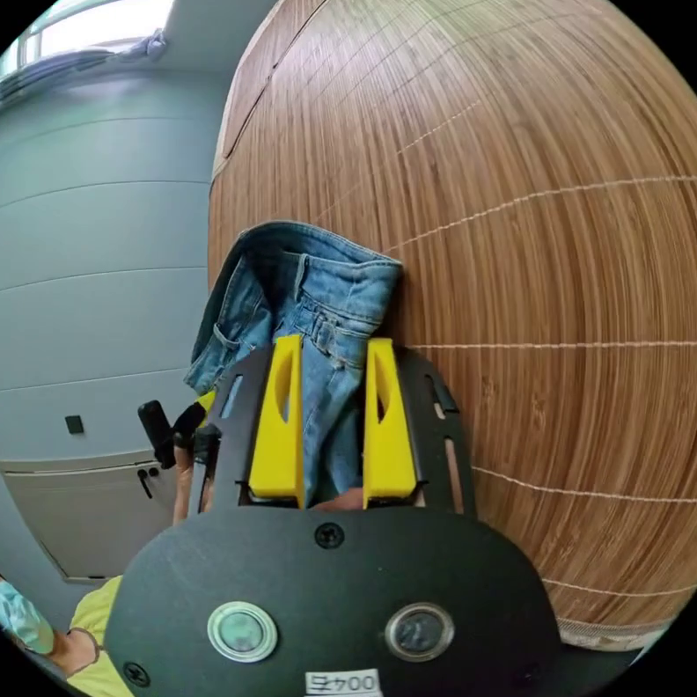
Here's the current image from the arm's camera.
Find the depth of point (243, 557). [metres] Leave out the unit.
0.038
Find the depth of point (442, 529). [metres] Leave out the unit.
0.046
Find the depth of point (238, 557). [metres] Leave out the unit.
0.038
